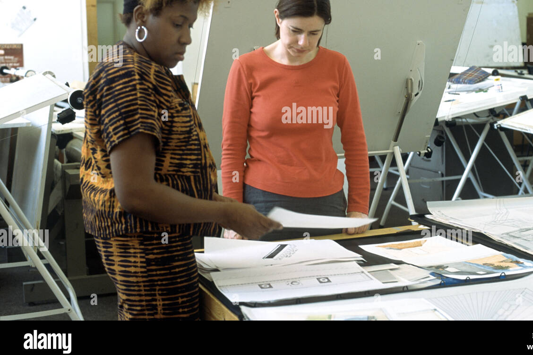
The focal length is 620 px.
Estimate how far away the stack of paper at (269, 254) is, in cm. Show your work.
Opposite edges: (194, 254), (359, 254)
True size ~ 34.5 cm
Size in the image = 359 - 194 = 165 px
Depth = focal length * true size / size in the image = 620 * 34.5 / 165 = 129.6 cm
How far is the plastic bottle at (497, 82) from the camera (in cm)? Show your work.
Opposite edges: (495, 69), (498, 92)
True size ~ 17.8 cm
Size in the image = sqrt((498 - 495)**2 + (92 - 69)**2) = 23 px
Depth = focal length * true size / size in the image = 620 * 17.8 / 23 = 479.8 cm
